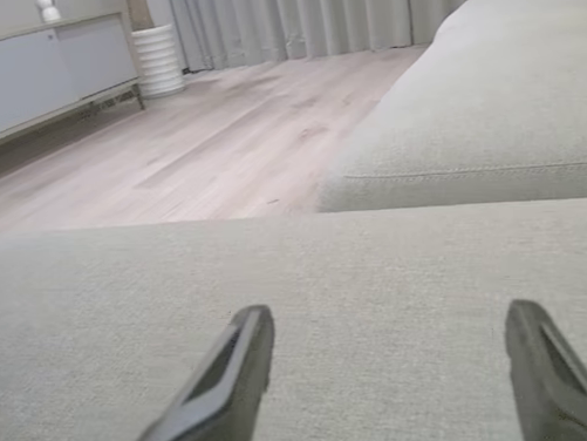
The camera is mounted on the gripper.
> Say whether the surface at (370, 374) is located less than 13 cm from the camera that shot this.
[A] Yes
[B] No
B
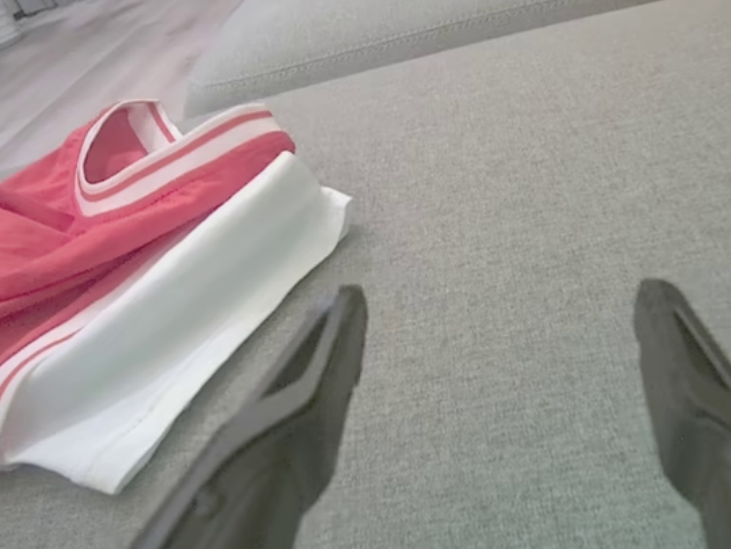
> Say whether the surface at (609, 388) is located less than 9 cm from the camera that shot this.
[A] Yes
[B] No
B
